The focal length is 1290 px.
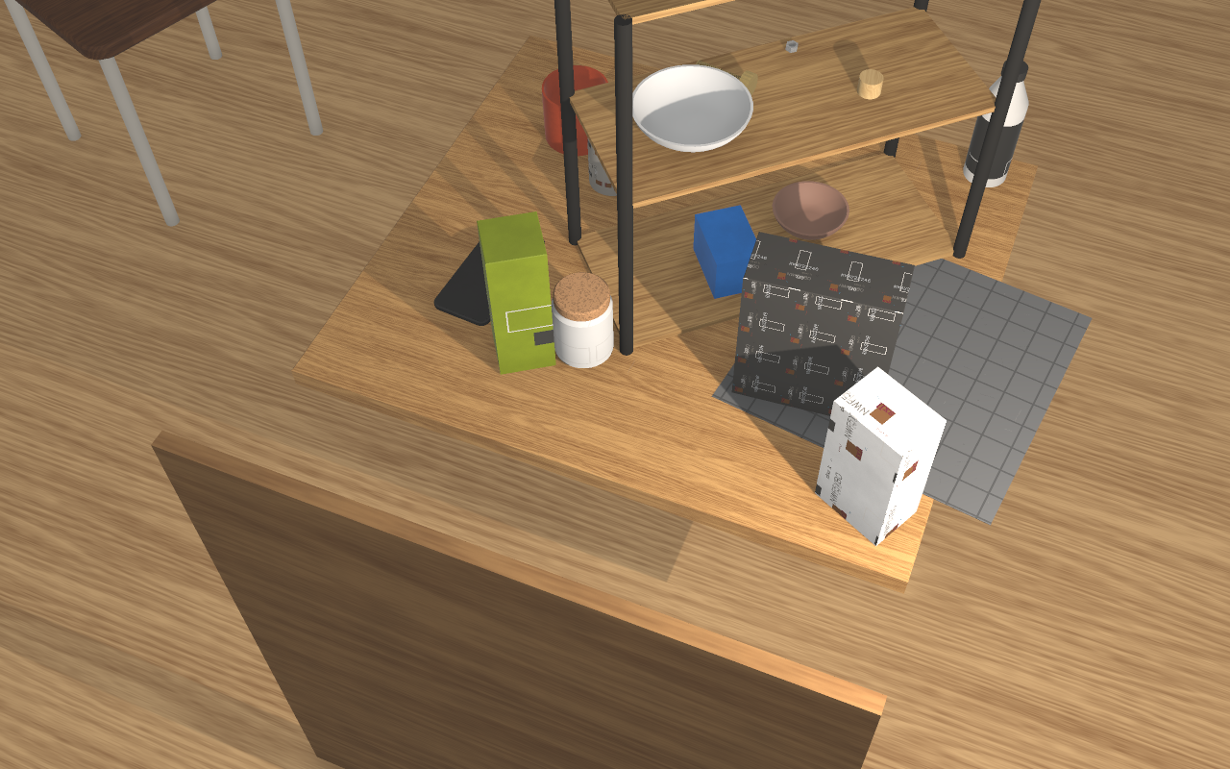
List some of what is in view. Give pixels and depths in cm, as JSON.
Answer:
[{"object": "box", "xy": [877, 455], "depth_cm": 126.3}, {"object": "bowl", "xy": [692, 108], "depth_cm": 142.3}]

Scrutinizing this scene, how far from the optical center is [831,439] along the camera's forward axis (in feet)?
4.316

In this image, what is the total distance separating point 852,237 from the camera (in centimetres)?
162.6

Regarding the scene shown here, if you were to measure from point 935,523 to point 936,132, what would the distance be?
1.006m

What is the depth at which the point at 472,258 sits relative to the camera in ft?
5.293

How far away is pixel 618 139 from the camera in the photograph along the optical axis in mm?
1260

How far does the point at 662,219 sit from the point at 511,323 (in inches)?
12.11

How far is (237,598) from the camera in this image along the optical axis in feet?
5.155

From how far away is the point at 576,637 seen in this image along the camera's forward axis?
4.136 ft

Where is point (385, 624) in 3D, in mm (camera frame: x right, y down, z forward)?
(-256, 268, 1439)

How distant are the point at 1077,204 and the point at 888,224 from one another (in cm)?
123.3

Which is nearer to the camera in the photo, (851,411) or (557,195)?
(851,411)

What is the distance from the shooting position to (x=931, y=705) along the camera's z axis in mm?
2034

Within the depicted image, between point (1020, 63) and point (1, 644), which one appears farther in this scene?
point (1, 644)

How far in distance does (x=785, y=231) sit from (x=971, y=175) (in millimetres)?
267

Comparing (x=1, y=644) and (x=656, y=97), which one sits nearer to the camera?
(x=656, y=97)

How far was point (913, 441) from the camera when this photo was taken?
1.239m

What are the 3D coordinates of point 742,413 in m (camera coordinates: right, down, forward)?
(0.146, 0.034, 1.474)
